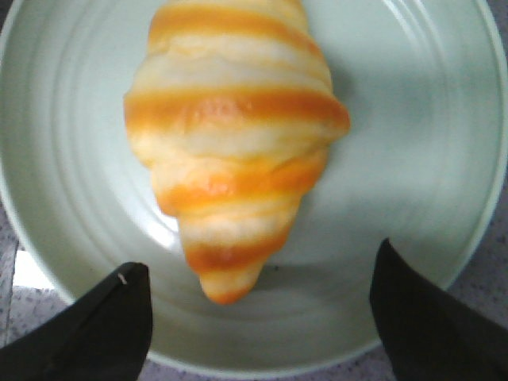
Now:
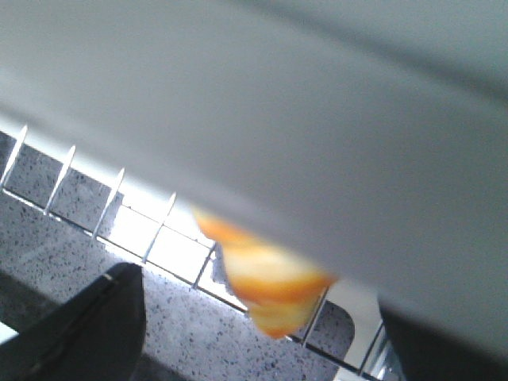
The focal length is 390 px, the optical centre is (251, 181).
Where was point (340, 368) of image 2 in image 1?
out of view
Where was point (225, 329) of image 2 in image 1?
out of view
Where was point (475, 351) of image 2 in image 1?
on the gripper
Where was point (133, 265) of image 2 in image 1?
on the gripper
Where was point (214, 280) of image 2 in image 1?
out of view
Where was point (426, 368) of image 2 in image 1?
on the gripper
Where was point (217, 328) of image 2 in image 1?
out of view
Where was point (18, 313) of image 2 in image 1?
out of view
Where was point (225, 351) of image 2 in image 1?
out of view
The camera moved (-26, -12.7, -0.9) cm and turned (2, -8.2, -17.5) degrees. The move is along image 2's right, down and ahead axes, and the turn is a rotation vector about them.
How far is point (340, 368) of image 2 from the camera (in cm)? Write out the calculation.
In image 1: out of view, so can't triangulate
Depth by eye ~ 18.0 cm
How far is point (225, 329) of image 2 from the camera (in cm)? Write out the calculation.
In image 1: out of view, so can't triangulate
Depth by eye ~ 22.2 cm
